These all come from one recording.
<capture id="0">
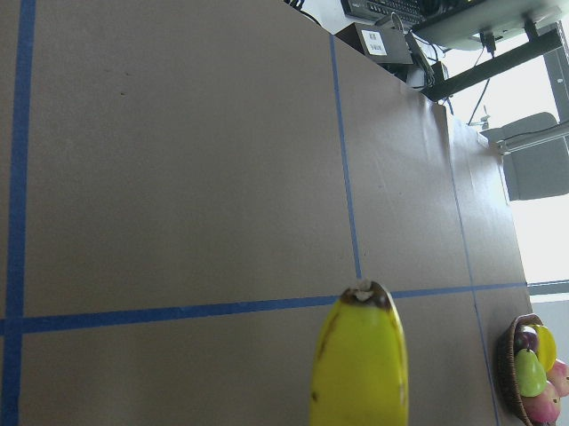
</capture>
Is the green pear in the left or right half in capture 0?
right
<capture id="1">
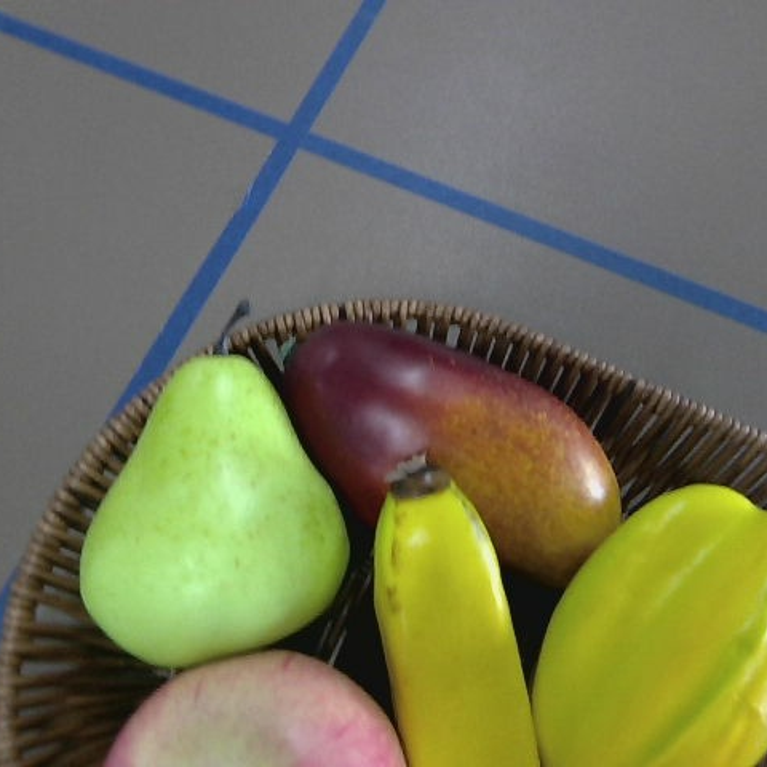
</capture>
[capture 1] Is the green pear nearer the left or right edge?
left
